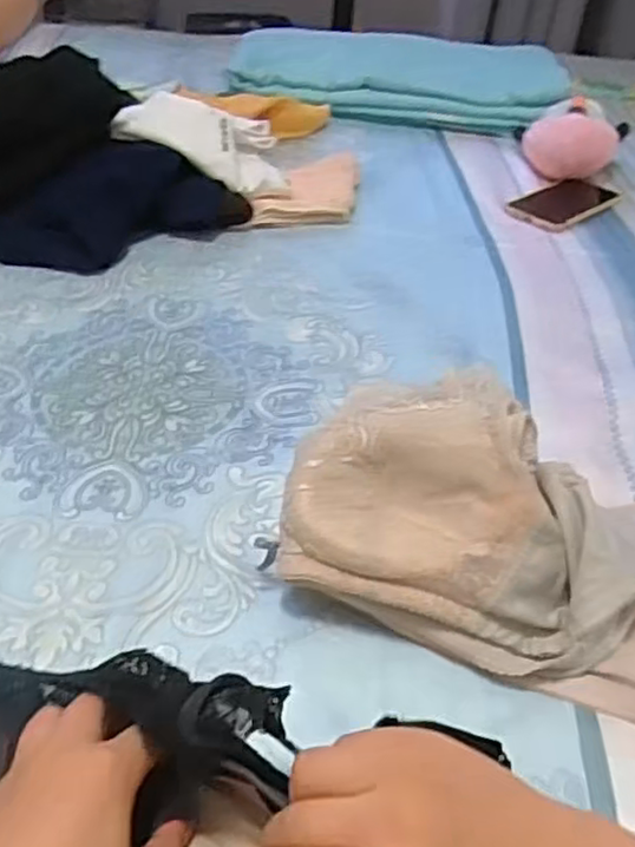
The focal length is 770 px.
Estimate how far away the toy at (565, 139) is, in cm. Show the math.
Opposite edges: (541, 177), (625, 123)
Real size ≈ 13.1 cm
Size in the image = √((625 − 541)² + (177 − 123)²) = 100 px
Depth = focal length × real size / size in the image = 770 × 13.1 / 100 = 100.9 cm
